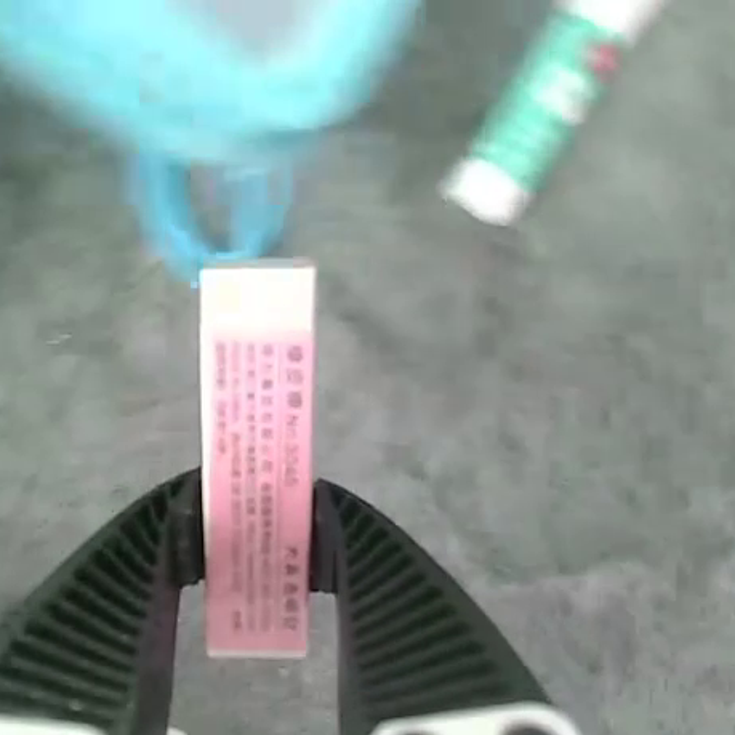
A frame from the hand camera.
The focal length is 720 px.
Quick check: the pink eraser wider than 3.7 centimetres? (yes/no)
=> No
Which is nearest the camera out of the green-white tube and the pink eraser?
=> The pink eraser
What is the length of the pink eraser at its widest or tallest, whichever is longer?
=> 6.7 centimetres
